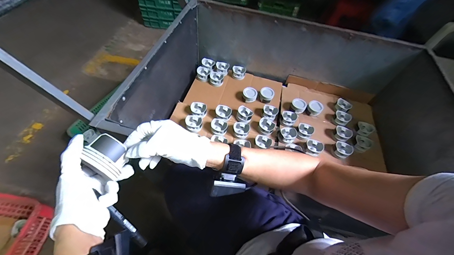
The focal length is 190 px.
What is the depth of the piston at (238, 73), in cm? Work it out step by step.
Edges: (239, 66), (239, 79)
Physical size ≈ 8.0 cm
Apparent size = 79 − 66 = 13 px
Distance = focal length × physical size ÷ apparent size = 190 × 8.0 ÷ 13 = 116.9 cm
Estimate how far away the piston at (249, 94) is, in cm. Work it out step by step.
Edges: (249, 87), (249, 102)
Physical size ≈ 8.4 cm
Apparent size = 102 − 87 = 15 px
Distance = focal length × physical size ÷ apparent size = 190 × 8.4 ÷ 15 = 106.4 cm
